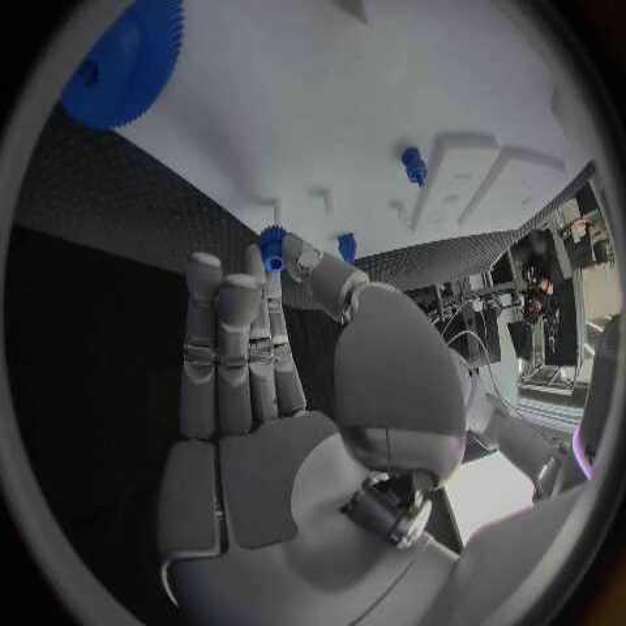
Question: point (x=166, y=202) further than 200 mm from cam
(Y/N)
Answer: N.

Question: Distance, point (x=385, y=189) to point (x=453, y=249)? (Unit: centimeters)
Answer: About 23.9 cm.

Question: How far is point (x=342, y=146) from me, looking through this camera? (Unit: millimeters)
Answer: About 88 mm.

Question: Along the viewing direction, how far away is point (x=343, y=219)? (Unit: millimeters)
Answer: About 164 mm.

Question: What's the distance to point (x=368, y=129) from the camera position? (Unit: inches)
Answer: About 3.0 in.

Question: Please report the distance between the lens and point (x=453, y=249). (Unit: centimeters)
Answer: About 25.1 cm.

